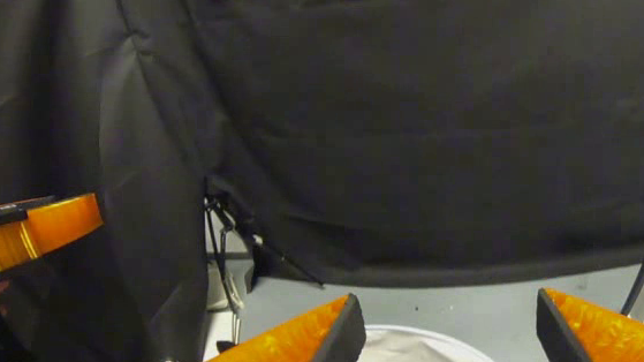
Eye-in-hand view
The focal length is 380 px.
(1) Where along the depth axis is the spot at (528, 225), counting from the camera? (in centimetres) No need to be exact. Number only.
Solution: 91
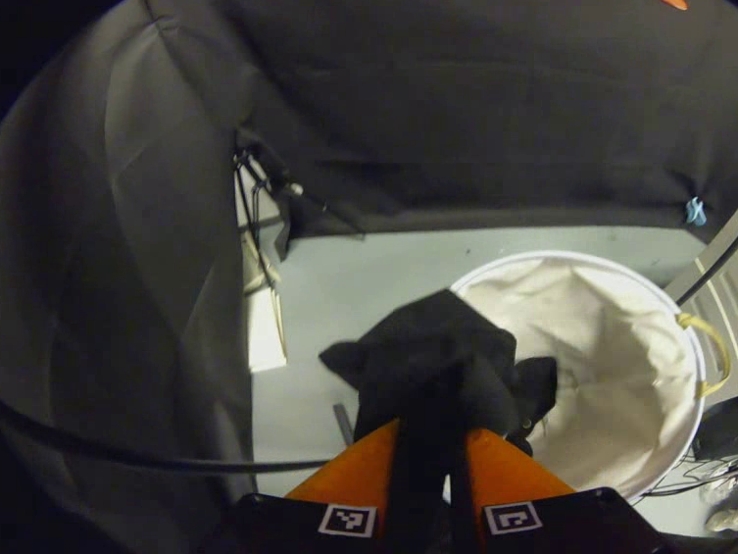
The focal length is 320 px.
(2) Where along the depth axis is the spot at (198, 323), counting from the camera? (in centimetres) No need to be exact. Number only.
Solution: 68
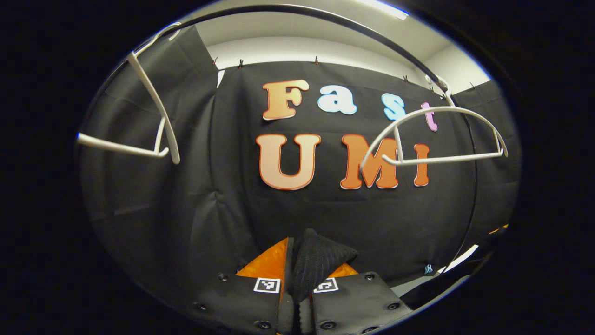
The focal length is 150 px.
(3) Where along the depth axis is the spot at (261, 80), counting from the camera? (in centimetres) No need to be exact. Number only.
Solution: 77
